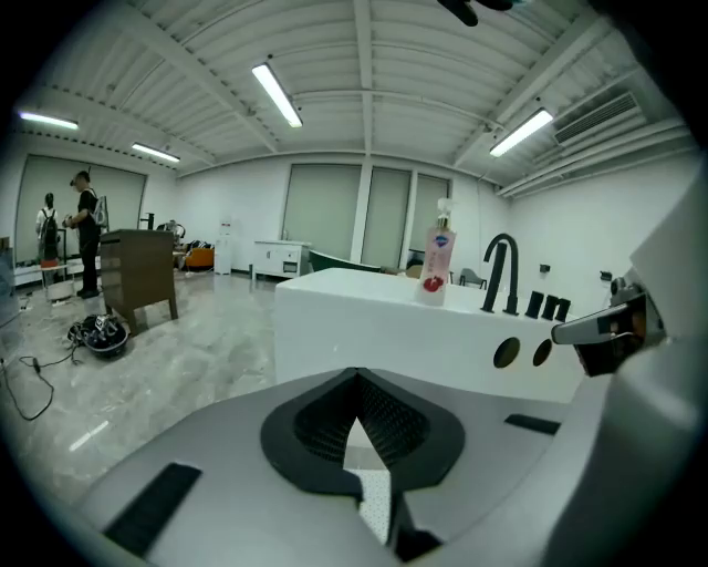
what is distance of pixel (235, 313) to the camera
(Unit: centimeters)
145.6 centimeters
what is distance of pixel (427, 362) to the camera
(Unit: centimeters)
40.2 centimeters
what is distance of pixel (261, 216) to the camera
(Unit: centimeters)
329.6 centimeters
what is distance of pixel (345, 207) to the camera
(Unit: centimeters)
323.8 centimeters
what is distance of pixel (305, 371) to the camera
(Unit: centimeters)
44.1 centimeters
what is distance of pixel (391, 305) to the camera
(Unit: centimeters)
38.6 centimeters
